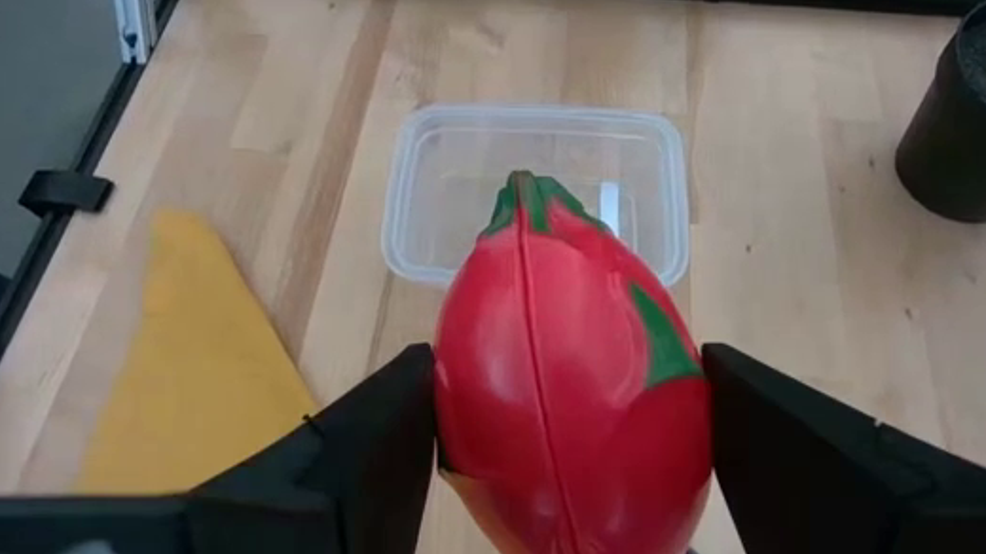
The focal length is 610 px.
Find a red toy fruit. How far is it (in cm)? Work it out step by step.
Location: (571, 386)
Endpoints: (437, 387), (708, 387)
Size in the image = 708 - 437 = 271 px
Actual size ≈ 4.1 cm
Distance from the camera = focal length * actual size / size in the image = 610 * 4.1 / 271 = 9.2 cm
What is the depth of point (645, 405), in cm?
8.6
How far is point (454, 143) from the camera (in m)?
0.435
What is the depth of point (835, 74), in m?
0.455
